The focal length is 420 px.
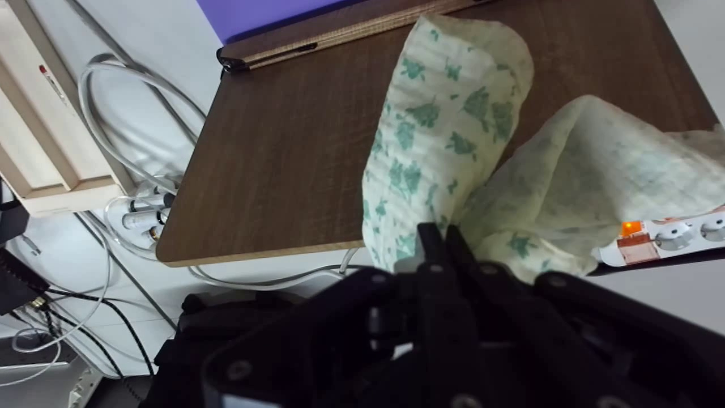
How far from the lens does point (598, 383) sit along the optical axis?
0.243 ft

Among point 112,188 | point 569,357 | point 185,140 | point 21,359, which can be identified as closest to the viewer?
point 569,357

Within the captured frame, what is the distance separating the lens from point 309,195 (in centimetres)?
31.6

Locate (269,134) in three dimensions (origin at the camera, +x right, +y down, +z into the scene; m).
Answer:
(-0.086, -0.065, 0.376)

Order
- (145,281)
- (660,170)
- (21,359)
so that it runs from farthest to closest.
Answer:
(21,359)
(145,281)
(660,170)

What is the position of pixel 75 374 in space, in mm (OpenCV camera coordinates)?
(-707, 411, 1018)

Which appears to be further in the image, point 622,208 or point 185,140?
point 185,140

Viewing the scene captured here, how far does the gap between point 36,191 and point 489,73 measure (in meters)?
0.755

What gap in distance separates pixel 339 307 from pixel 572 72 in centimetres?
26.8

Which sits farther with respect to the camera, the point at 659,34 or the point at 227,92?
the point at 227,92

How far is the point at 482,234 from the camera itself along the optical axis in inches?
6.90

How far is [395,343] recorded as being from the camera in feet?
0.411

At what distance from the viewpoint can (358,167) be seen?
1.029ft

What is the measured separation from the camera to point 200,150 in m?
0.400

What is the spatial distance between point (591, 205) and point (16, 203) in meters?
0.850

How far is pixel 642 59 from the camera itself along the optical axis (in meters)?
0.275

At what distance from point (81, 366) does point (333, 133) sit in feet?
3.476

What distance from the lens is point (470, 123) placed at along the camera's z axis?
0.171 meters

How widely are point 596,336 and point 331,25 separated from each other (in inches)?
15.21

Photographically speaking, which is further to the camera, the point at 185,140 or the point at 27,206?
the point at 27,206

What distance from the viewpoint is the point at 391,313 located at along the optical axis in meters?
0.122

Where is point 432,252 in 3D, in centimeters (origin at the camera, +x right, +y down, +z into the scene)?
(2.3, 1.6, 14.2)

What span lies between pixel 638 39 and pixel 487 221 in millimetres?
212
